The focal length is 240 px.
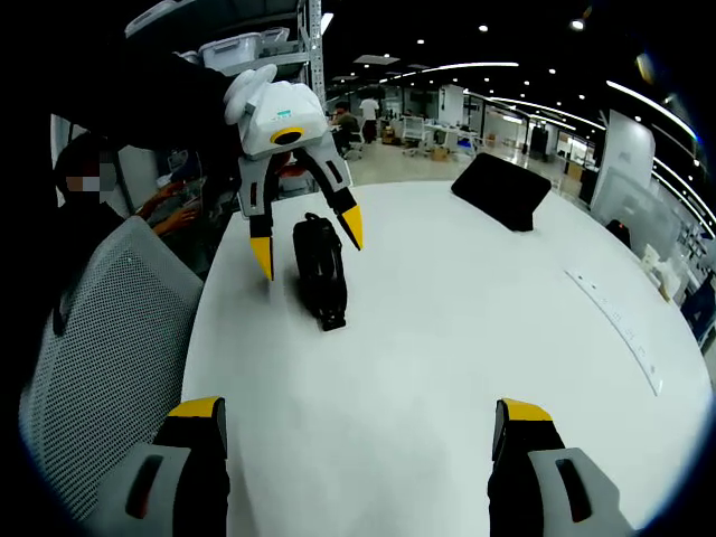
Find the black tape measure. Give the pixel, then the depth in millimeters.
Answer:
(319, 270), 232 millimeters

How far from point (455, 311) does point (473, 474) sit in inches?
6.82

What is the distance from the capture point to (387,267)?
1.026 ft

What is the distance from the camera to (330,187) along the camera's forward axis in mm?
221

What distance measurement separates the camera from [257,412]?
0.567ft

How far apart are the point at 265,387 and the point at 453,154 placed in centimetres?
465.7

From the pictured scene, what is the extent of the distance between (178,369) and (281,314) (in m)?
0.160

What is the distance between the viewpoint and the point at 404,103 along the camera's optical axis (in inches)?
173.28

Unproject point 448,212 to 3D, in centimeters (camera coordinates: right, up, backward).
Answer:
(17.7, 14.8, -44.2)

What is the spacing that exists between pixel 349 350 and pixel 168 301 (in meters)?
0.262

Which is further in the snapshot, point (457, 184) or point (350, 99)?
point (350, 99)

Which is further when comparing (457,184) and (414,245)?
(457,184)

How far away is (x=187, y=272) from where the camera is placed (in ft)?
1.002

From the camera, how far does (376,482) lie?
130 millimetres

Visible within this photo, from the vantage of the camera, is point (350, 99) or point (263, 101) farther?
point (350, 99)

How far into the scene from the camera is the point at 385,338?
0.755 ft

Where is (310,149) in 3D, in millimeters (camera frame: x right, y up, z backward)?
(-49, 133, -202)

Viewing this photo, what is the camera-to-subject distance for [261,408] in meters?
0.176
